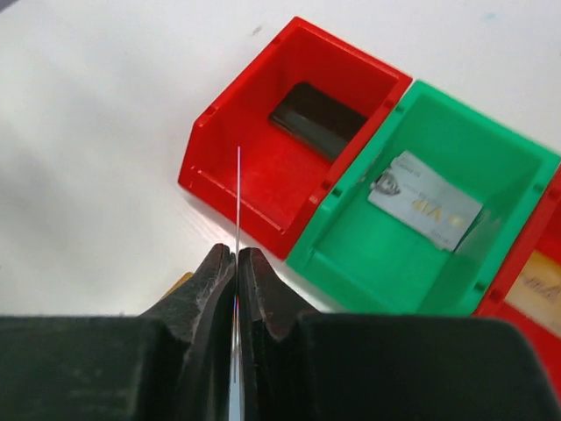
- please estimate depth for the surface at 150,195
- Approximately 0.363 m.
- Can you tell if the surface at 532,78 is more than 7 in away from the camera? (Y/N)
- Y
